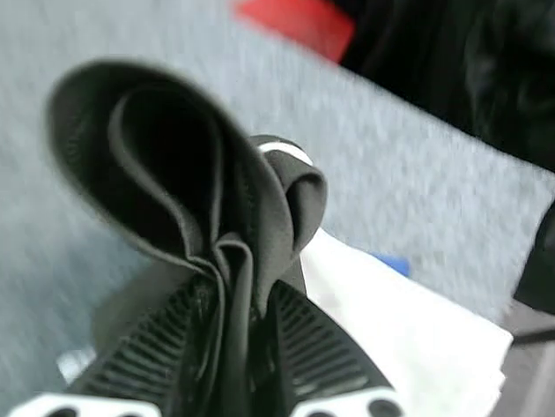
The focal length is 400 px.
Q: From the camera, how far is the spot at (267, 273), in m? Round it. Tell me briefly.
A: Along the camera's viewing axis, the spot at (267, 273) is 0.12 meters out.
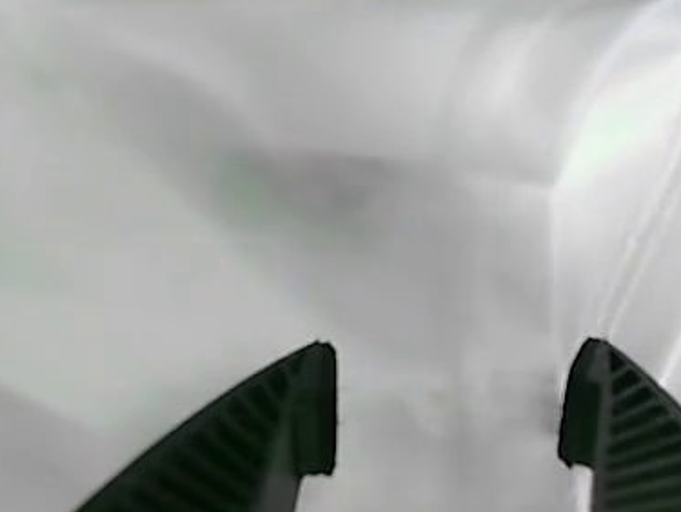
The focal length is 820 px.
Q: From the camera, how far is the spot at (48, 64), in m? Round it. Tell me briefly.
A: Along the camera's viewing axis, the spot at (48, 64) is 0.15 meters out.
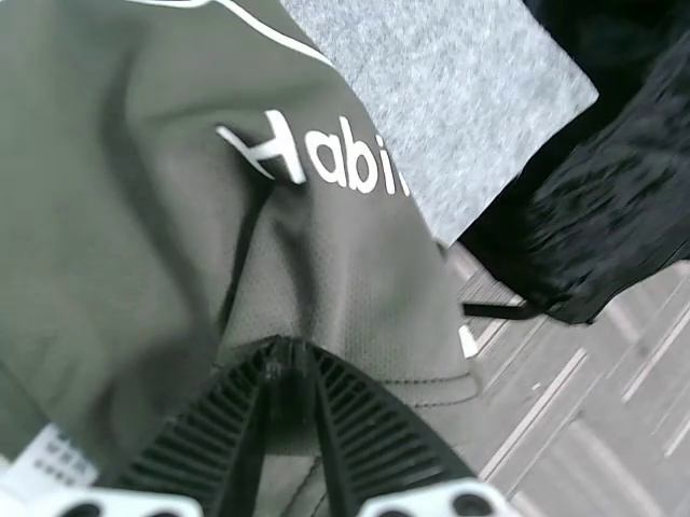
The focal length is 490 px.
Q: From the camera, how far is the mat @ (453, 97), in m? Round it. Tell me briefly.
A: Along the camera's viewing axis, the mat @ (453, 97) is 0.23 meters out.
